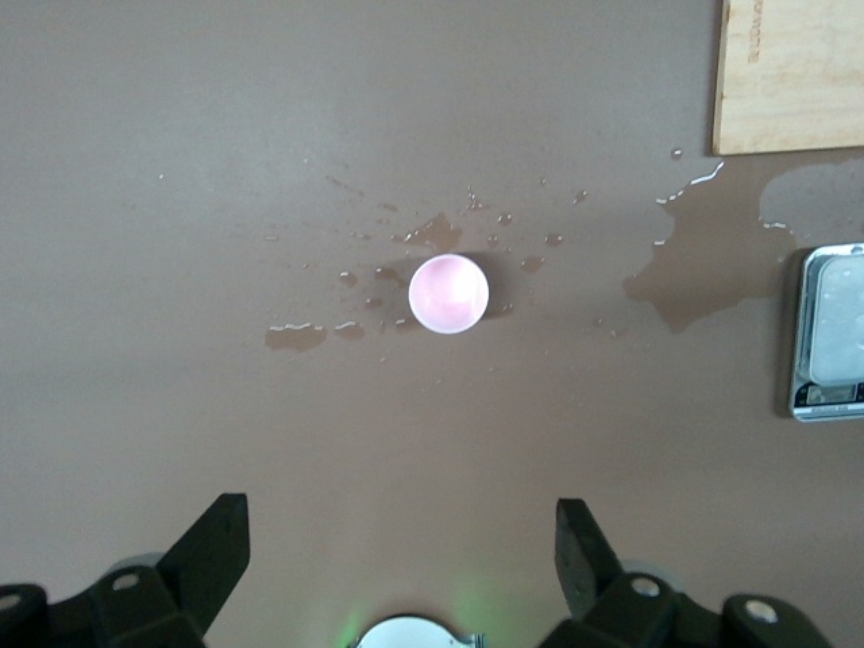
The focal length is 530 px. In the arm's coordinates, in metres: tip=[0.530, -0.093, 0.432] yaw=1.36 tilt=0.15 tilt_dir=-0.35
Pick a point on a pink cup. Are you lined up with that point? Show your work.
Pink cup: pixel (448, 290)
Going straight down, the gripper lands at: (434, 292)
Error right in the image: about 0.016 m
Error up in the image: about 0.008 m
Image right, in the arm's axes = (cos(yaw), sin(yaw)) = (cos(1.36), sin(1.36)) = (0.209, 0.978)
Image up, in the arm's axes = (-sin(yaw), cos(yaw)) = (-0.978, 0.209)
Move = error right * image right + error up * image up = 0.016 * (0.209, 0.978) + 0.008 * (-0.978, 0.209) = (-0.004, 0.017) m
New position = tip + move = (0.530, -0.093) + (-0.004, 0.017) = (0.526, -0.076) m
Length of the move = sqrt((-0.004)^2 + 0.017^2) = 0.017 m
Lined up (within 0.02 m)? 0.017 < 0.02, so yes
